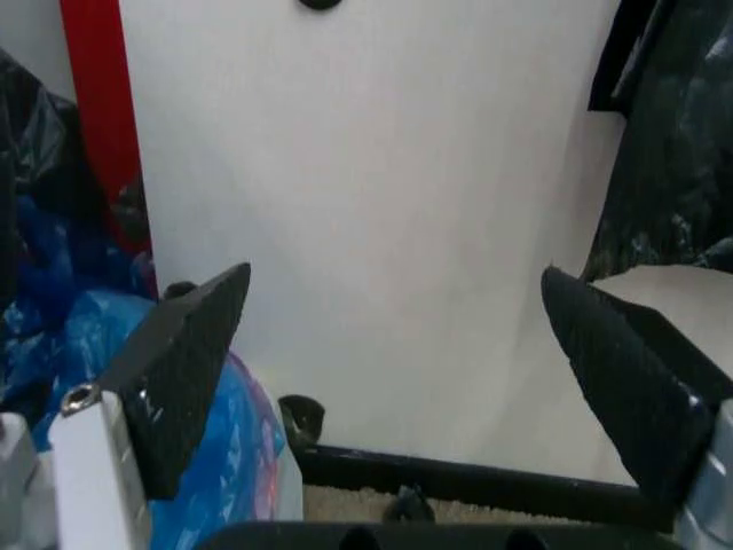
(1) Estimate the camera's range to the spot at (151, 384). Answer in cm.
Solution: 7.8 centimetres
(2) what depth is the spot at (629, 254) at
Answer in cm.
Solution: 32.7 centimetres
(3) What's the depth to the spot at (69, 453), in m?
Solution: 0.063 metres
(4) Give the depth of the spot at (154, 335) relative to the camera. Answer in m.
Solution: 0.088 metres
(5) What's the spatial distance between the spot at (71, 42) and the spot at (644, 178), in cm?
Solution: 65.5 centimetres
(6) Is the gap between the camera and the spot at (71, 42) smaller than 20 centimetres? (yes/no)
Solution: no
